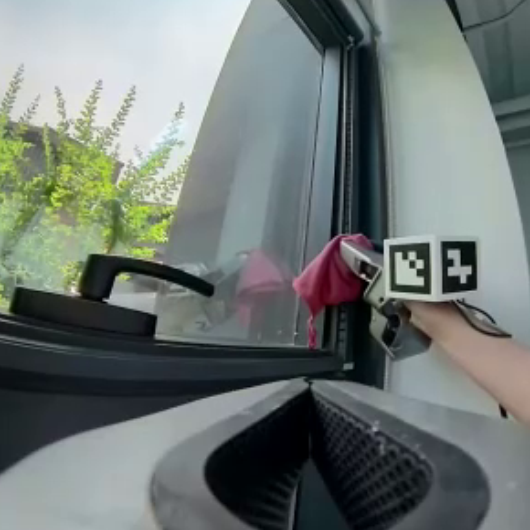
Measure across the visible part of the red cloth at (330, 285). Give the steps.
Real size ≈ 8.2 cm
Opposite edges: (308, 265), (347, 300)
Size in pixels = sqrt((347 - 308)^2 + (300 - 265)^2) = 52 px
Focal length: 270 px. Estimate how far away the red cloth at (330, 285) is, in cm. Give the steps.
Depth = focal length * real size / size in pixels = 270 * 8.2 / 52 = 42.6 cm
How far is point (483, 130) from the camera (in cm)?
43.3
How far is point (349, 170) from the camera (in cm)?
50.3
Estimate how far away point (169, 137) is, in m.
0.333
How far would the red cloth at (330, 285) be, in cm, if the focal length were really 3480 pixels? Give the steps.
Depth = focal length * real size / size in pixels = 3480 * 8.2 / 52 = 548.8 cm
